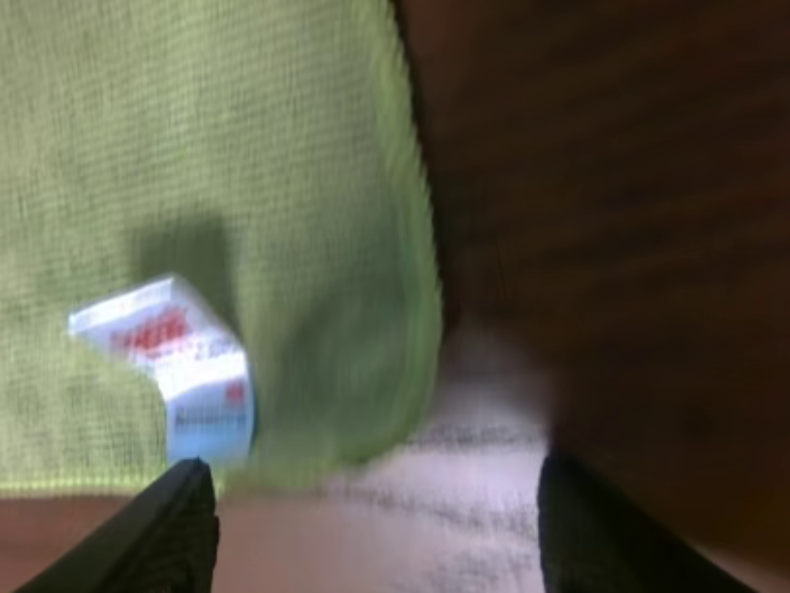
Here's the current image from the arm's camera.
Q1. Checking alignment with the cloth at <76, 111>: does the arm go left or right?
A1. Left.

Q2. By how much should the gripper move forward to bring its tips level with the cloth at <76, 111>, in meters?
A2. ~0.039 m.

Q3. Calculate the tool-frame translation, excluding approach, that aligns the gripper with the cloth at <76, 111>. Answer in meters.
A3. Left 0.051 m, up 0.052 m.

